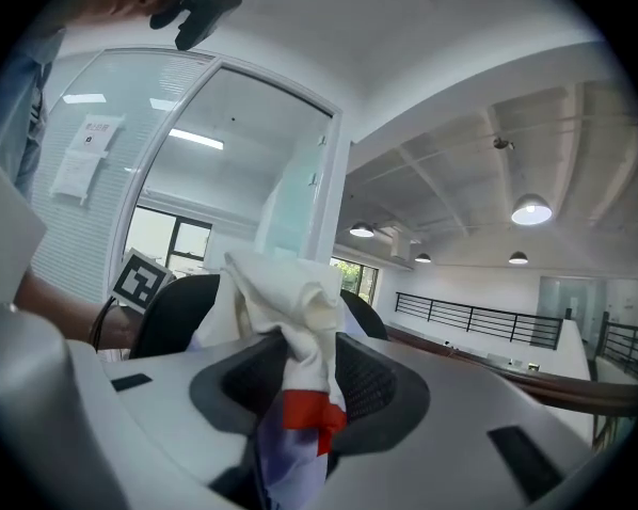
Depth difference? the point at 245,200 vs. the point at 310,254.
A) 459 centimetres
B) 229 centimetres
B) 229 centimetres
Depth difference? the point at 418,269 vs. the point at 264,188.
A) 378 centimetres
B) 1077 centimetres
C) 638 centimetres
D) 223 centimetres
D) 223 centimetres
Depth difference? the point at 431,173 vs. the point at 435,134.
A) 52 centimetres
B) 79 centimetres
B) 79 centimetres
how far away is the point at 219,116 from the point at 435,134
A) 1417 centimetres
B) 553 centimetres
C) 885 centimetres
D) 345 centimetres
D) 345 centimetres
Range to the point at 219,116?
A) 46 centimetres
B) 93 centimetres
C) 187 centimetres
C) 187 centimetres
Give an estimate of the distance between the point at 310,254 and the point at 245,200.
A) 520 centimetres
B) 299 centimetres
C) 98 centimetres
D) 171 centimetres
B) 299 centimetres
